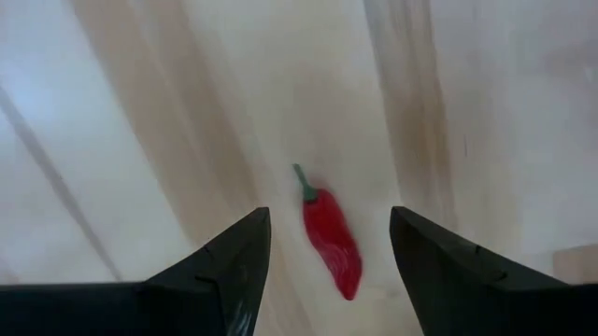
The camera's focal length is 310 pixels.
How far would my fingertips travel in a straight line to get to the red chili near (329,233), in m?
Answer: 0.008 m
